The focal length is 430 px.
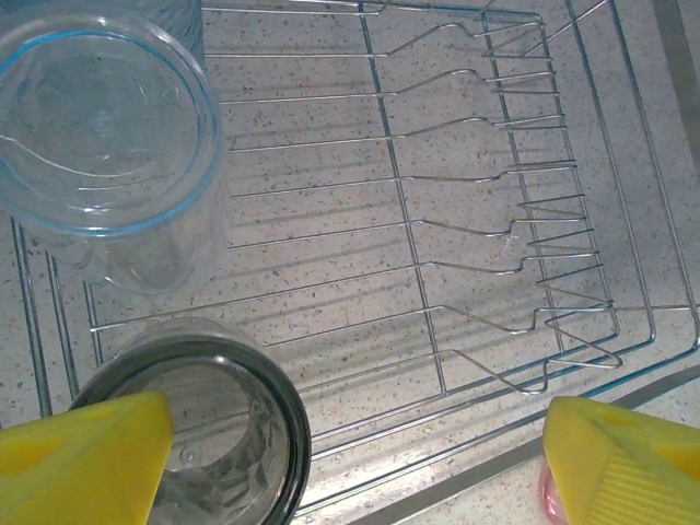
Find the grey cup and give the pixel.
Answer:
[219, 438]

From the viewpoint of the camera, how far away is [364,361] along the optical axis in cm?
29.3

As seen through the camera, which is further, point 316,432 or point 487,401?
point 487,401

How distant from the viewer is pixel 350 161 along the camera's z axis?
1.016ft

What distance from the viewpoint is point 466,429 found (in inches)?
12.34

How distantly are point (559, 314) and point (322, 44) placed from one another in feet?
0.95

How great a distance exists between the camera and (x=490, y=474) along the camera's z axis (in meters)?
0.31

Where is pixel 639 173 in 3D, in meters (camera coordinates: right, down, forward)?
(0.287, -0.088, 0.418)

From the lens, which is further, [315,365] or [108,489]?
[315,365]

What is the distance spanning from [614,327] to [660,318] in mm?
62

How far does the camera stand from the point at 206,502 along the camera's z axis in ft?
0.36

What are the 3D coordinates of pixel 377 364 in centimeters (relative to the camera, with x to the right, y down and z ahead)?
(1.9, 7.1, 29.6)

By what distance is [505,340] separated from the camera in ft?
1.10

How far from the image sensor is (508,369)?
0.33 meters

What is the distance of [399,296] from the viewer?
12.17 inches

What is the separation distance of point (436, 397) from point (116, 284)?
22.5 cm

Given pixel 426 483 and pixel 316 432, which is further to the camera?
pixel 426 483

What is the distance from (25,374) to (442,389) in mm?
258
